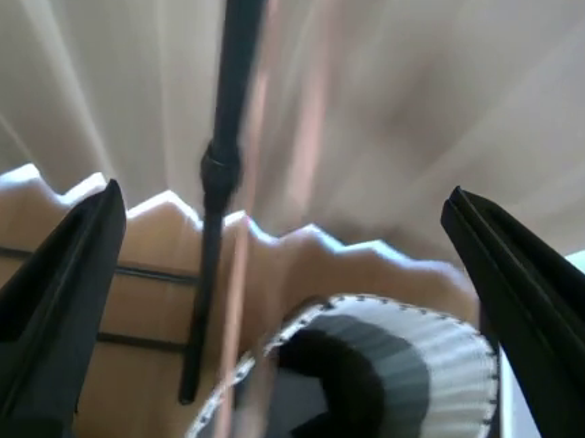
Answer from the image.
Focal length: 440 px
1. Find the distance between the surface at (403, 235) and the surface at (489, 25). In mm, please. A rough figure will do. Digits only.
687
2. The surface at (402, 76) or the surface at (364, 393): which one is farther away from the camera?
surface at (364, 393)
3. Depth to the surface at (403, 235), please. In mm, please. A rough figure will do. Digits only.
1181
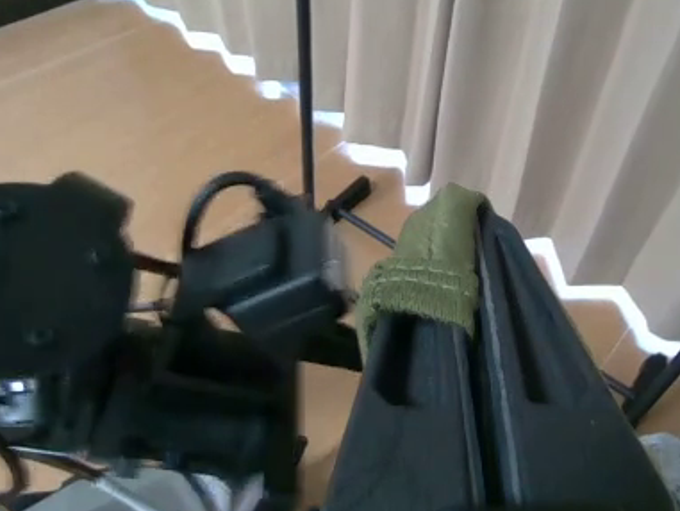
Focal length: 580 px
4. Find the distance between the surface at (50, 129) and the surface at (2, 90). In mm, please. A rough figure will do. Digits only.
214
5. The surface at (2, 90) or the surface at (438, 31): which one is farther away from the camera?
surface at (2, 90)
6. Depth to the surface at (334, 134), please. In mm, please. A rough figure will do. Digits only.
1387
